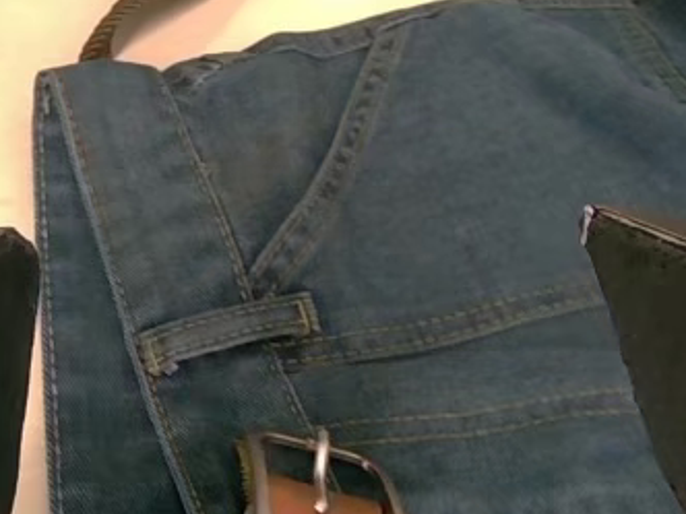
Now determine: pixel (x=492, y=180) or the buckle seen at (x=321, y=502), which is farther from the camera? pixel (x=492, y=180)
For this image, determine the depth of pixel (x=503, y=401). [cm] approx. 24.9 centimeters
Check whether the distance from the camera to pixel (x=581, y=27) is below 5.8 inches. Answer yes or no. no
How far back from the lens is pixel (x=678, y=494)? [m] approx. 0.088 meters
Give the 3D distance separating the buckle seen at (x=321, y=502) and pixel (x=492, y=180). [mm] approx. 143 millimeters
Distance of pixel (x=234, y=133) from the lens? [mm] approx. 291 millimeters
